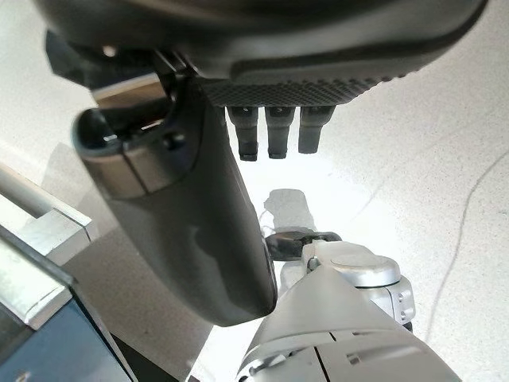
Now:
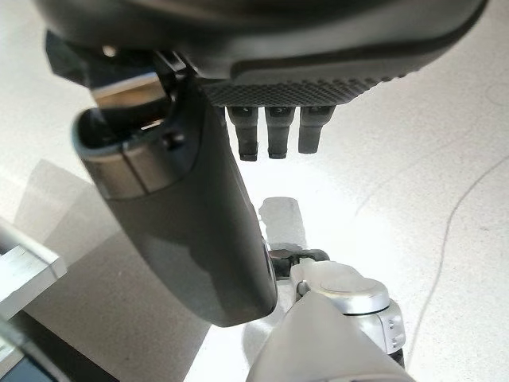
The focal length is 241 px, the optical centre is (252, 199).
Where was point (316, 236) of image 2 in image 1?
[329, 219]
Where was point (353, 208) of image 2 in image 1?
[367, 190]
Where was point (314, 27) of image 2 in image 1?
on the gripper
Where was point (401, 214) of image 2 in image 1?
[416, 197]
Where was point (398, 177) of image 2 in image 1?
[414, 159]
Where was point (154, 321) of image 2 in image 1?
[171, 298]
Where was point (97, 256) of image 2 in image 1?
[116, 236]
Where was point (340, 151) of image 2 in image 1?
[355, 133]
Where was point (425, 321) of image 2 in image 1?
[437, 303]
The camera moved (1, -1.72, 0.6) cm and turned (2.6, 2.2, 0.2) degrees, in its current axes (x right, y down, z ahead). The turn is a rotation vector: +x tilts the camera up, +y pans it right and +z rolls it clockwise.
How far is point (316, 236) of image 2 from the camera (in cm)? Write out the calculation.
Same point in image 1: (329, 219)
Lens distortion: small
Corrected for the turn = (329, 219) rotated by (-2.6, -2.2, -0.2) degrees = (319, 230)
Shift in y = 230 - 236 = -6 px, too small to triangulate
Estimated depth ~ 62.6 cm
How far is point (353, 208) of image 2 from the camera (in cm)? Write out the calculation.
Same point in image 1: (367, 190)
Lens distortion: small
Corrected for the turn = (367, 190) rotated by (-2.6, -2.2, -0.2) degrees = (356, 201)
Shift in y = 201 - 208 = -7 px, too small to triangulate
Estimated depth ~ 62.6 cm
